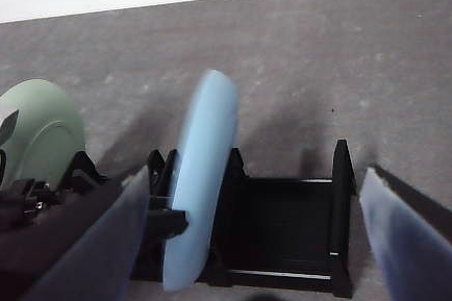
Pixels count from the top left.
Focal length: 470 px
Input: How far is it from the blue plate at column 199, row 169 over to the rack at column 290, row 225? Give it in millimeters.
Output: Approximately 177 mm
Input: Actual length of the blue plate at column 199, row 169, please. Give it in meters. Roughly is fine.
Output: Approximately 0.18 m
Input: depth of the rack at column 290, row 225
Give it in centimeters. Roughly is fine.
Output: Approximately 48 cm
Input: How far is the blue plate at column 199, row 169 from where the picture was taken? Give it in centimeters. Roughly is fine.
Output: Approximately 35 cm
